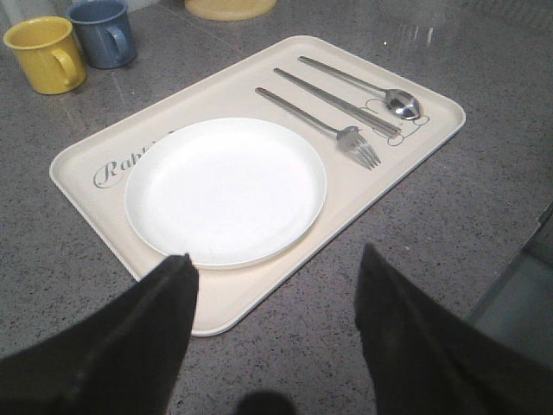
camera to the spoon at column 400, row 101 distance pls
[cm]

48.3 cm

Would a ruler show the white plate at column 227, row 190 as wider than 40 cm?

no

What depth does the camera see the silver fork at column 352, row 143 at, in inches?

17.1 in

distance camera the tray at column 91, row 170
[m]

0.430 m

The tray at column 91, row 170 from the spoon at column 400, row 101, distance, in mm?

342 mm

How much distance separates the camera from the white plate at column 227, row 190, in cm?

40.4 cm

